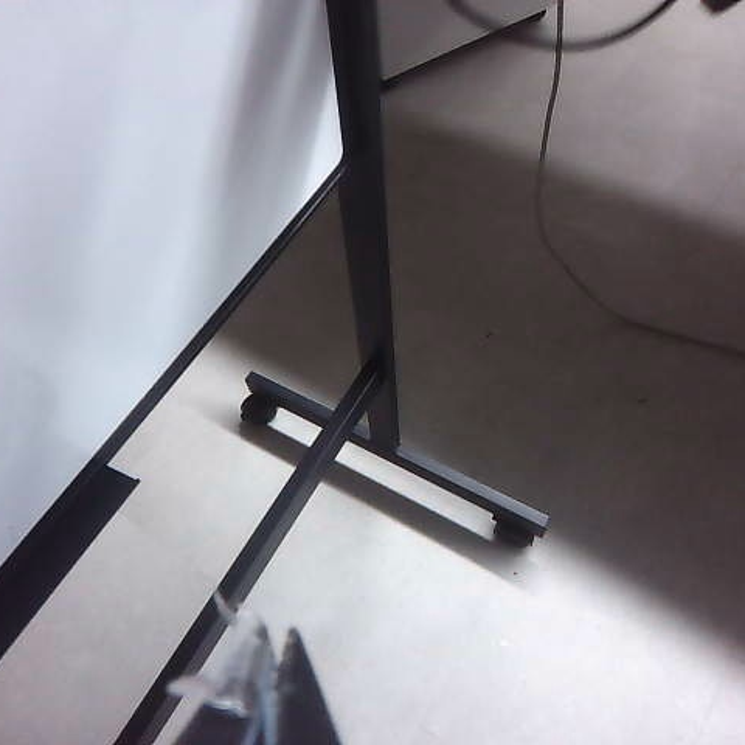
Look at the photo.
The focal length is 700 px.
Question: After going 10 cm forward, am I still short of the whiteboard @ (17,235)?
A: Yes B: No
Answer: A: Yes

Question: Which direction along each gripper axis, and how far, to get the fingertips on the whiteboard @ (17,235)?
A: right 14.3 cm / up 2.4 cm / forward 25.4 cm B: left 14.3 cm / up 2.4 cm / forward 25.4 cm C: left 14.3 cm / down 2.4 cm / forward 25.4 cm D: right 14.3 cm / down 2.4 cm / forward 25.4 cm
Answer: C: left 14.3 cm / down 2.4 cm / forward 25.4 cm

